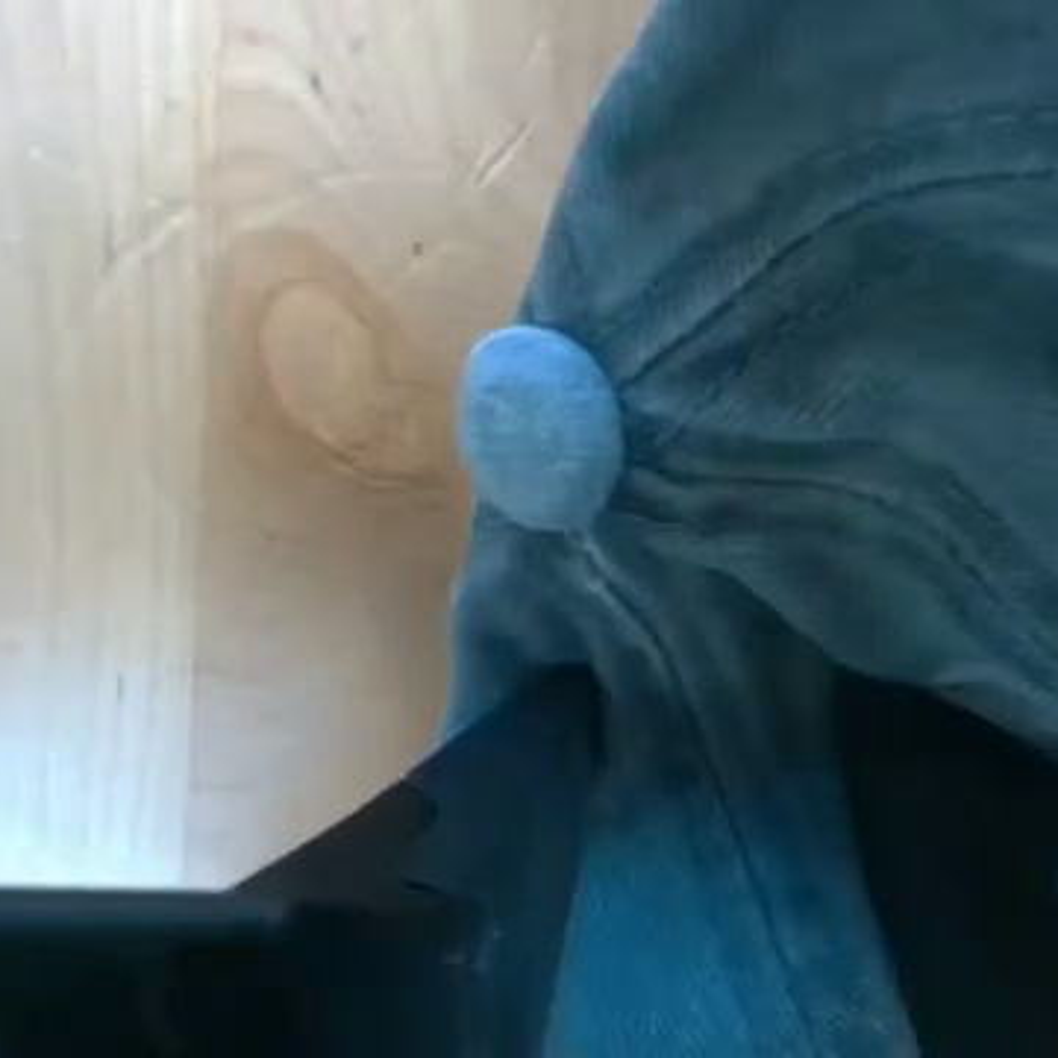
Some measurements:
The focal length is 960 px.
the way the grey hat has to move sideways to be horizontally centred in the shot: left.
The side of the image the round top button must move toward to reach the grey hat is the right.
